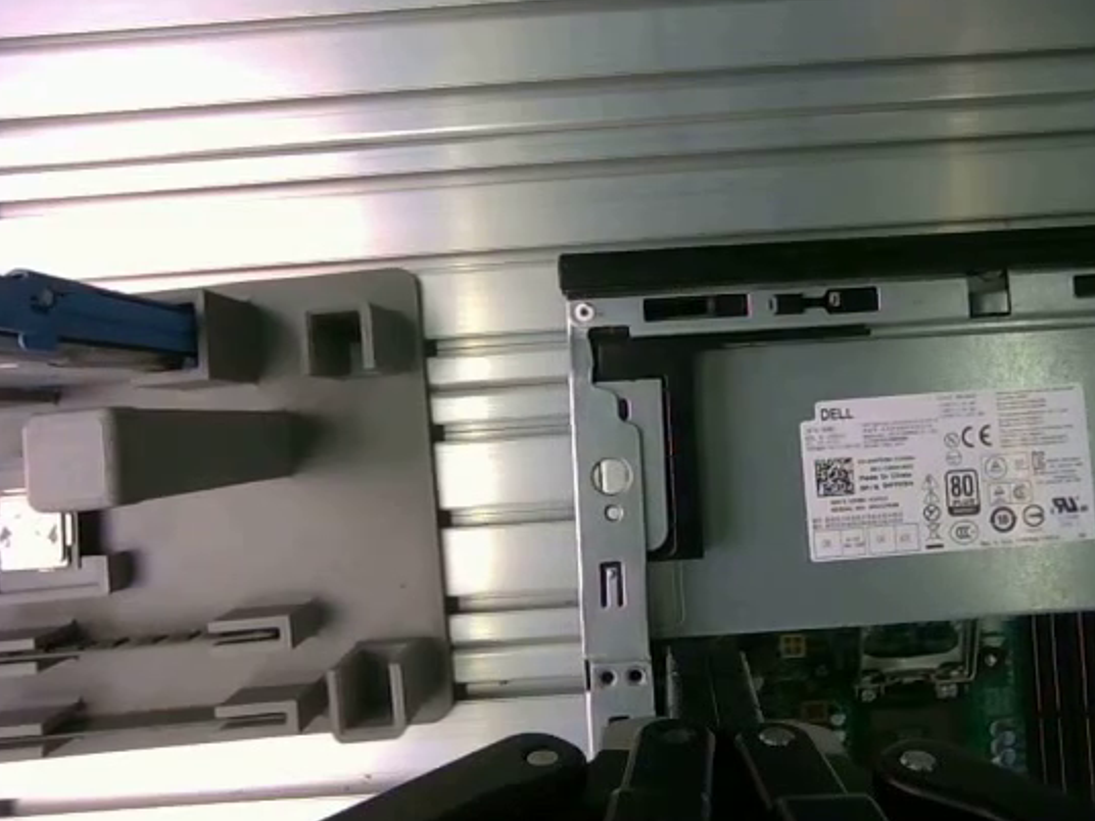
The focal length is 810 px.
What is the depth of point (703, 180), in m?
0.377
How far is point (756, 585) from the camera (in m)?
0.214
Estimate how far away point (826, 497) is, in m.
0.215
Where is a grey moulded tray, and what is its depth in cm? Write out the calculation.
Pixel: (242, 585)
Edge pixels: (186, 292), (218, 738)
Apparent size = √((218 − 186)² + (738 − 292)²) = 447 px
Physical size ≈ 19.8 cm
Depth = focal length × physical size / apparent size = 810 × 19.8 / 447 = 35.9 cm
